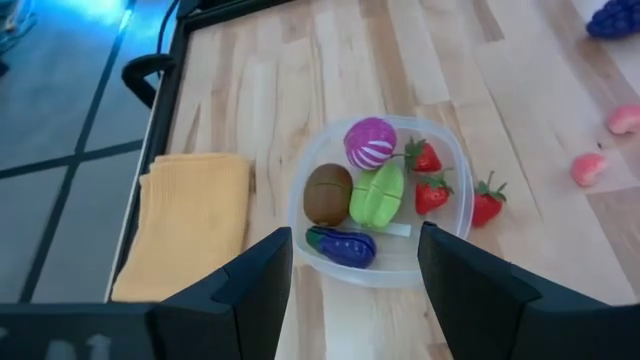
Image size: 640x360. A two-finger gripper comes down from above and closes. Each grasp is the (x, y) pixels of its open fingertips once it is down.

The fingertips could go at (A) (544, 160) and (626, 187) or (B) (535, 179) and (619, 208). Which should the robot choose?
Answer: A

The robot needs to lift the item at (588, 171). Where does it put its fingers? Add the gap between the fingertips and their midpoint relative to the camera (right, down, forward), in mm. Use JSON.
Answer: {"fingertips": [[560, 175], [609, 170]], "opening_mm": 41, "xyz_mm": [251, -10, 309]}

